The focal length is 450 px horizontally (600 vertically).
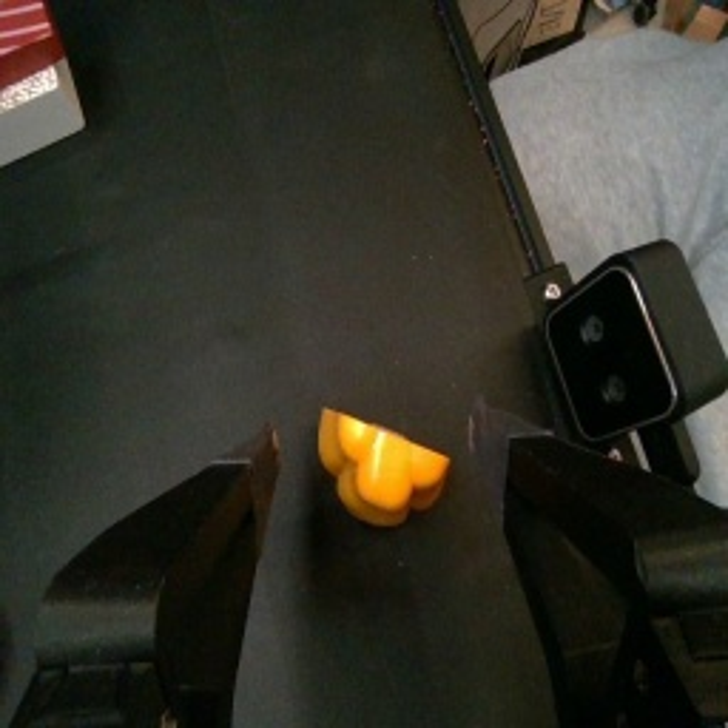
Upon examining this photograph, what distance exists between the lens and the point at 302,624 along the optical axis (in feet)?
0.559

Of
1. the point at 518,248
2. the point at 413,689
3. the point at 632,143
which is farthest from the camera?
the point at 632,143

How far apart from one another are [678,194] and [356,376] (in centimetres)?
35.1

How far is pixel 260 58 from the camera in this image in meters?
0.217

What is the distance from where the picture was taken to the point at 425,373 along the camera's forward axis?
0.192 metres

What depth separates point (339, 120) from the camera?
213mm

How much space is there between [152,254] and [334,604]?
136mm

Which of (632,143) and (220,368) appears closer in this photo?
(220,368)

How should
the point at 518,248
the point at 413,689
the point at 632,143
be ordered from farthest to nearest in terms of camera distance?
the point at 632,143
the point at 518,248
the point at 413,689

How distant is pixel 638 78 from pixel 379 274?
0.368 m

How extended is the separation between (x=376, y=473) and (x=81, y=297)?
0.462ft

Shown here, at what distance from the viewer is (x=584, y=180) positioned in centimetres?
38.1

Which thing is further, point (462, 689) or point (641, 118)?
point (641, 118)

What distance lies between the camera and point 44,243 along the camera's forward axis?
19.2 cm

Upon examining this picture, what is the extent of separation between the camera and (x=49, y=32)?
7.00 inches

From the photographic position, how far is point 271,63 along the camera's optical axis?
0.217 meters

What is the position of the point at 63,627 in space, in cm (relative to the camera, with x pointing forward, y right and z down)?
(6.9, -4.7, 3.1)

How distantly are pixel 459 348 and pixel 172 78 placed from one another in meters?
0.167

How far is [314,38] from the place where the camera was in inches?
8.71

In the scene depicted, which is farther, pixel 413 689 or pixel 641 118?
pixel 641 118

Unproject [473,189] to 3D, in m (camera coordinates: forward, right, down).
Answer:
(0.211, 0.051, -0.064)

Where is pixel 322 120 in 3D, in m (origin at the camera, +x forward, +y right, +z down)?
(0.213, -0.020, -0.089)

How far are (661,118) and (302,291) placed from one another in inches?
14.93
